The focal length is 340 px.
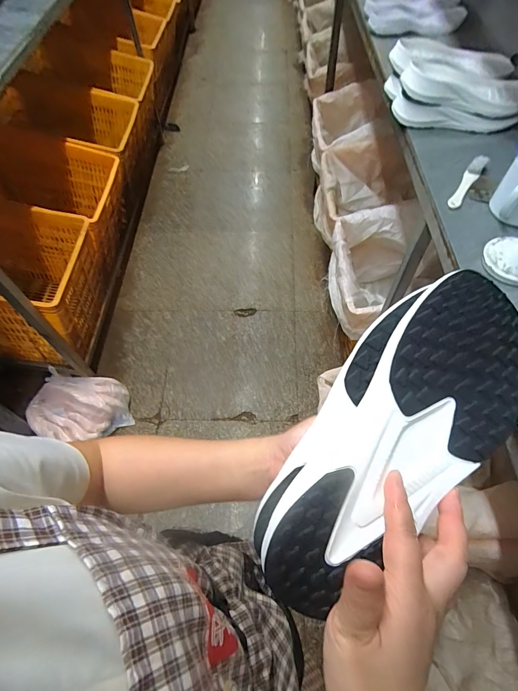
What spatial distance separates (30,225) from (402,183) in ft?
5.588

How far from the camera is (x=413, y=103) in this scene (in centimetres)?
86.6

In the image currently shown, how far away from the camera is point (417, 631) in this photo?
158 millimetres

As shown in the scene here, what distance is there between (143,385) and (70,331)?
1.429ft

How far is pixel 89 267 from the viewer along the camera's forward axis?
1578 millimetres

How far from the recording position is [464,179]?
737mm

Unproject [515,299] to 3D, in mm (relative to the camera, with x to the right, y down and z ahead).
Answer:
(404, -64, 559)

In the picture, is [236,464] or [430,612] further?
[236,464]

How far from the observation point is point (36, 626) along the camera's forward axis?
0.139 m

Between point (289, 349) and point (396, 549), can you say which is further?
point (289, 349)

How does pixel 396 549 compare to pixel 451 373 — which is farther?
pixel 451 373

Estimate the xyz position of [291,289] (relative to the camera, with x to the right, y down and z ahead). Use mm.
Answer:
(178, -274, 1932)

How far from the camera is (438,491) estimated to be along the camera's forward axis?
221 millimetres

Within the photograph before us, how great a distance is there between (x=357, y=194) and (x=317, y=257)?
0.444 metres

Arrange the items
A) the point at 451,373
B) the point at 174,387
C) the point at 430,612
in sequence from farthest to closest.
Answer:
the point at 174,387 → the point at 451,373 → the point at 430,612

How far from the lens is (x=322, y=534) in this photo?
0.205 meters

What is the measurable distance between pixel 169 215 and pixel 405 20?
1772mm

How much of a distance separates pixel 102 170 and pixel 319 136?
112.2 cm

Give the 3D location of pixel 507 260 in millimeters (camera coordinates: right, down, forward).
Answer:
(399, -126, 578)

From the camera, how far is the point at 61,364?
5.220ft

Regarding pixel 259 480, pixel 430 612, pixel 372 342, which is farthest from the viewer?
pixel 259 480

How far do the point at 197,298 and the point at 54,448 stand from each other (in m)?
1.651

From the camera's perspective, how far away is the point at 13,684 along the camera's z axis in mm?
123
